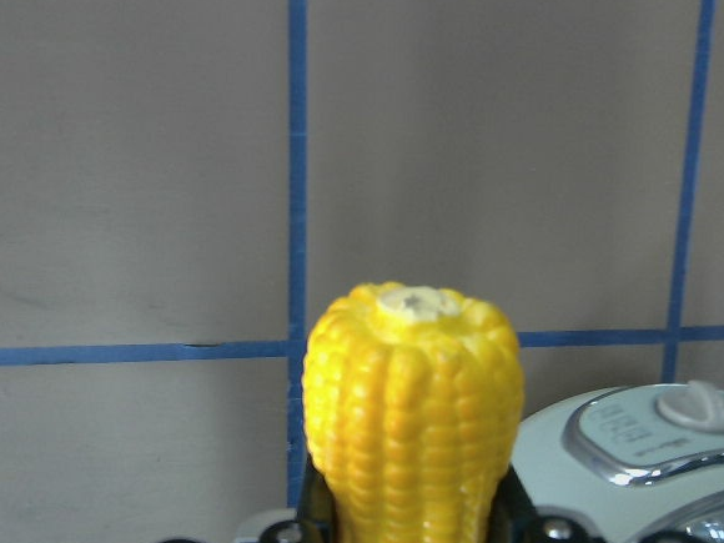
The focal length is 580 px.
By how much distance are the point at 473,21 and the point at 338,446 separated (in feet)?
0.873

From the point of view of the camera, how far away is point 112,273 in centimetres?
31.0

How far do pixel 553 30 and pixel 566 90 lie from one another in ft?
0.110

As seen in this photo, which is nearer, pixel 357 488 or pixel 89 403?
pixel 357 488

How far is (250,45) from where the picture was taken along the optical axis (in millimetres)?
301

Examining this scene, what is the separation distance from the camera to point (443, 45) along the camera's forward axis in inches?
12.41

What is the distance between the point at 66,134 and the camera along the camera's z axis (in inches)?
11.62

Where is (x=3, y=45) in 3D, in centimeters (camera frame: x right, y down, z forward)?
(-17.8, -11.2, 28.4)

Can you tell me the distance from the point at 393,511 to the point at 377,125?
23.2 centimetres

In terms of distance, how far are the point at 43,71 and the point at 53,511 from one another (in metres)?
0.240

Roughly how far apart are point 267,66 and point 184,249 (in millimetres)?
107

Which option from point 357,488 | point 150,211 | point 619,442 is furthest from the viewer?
point 150,211

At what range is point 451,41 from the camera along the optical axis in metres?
0.315

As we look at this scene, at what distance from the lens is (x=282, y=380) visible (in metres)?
0.333

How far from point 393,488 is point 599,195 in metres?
0.272

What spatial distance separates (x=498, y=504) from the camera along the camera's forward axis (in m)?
0.130

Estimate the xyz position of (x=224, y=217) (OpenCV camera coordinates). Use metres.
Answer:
(-0.075, -0.029, 0.314)

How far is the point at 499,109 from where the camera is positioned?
1.068 ft

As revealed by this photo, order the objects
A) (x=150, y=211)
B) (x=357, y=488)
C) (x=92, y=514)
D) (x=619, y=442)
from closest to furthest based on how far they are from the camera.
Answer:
(x=357, y=488), (x=619, y=442), (x=150, y=211), (x=92, y=514)

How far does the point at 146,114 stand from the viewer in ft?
0.981

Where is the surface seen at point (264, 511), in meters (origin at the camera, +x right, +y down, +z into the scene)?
(-0.058, 0.143, 0.344)

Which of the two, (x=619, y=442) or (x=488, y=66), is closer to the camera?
(x=619, y=442)

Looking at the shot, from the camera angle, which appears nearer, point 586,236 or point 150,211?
point 150,211
